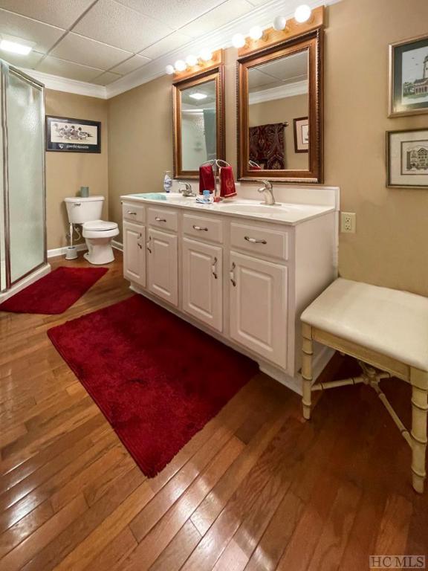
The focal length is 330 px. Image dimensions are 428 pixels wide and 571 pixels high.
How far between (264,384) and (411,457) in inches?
27.6

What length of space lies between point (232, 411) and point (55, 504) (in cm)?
78

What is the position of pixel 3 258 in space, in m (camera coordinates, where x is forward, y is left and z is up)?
(2.89, 1.86, 0.24)

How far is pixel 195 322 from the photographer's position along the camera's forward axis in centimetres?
234

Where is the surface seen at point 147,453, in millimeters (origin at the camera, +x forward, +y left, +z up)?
(1315, 268, -677)

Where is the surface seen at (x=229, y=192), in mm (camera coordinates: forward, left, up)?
(2332, -109, 660)

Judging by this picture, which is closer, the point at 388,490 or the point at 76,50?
the point at 388,490

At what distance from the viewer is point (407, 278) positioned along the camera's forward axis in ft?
5.57

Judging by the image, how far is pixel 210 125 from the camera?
8.53 ft

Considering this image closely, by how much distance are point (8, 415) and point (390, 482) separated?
64.2 inches

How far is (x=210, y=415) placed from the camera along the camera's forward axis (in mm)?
1528

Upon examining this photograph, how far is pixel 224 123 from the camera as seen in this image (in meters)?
2.47

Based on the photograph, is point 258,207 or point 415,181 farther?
point 258,207

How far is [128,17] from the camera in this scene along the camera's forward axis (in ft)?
7.49

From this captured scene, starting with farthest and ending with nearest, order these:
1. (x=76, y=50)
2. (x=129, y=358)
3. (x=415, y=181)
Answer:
(x=76, y=50) → (x=129, y=358) → (x=415, y=181)

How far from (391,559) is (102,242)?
3.62 meters

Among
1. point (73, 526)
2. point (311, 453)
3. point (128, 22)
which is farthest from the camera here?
point (128, 22)

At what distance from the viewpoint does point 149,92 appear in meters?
3.31

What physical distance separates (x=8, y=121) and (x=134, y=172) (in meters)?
1.32

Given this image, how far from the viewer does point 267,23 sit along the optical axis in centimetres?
209

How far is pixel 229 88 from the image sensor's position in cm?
241

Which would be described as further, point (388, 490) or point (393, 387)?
point (393, 387)

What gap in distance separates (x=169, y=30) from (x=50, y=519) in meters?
3.03
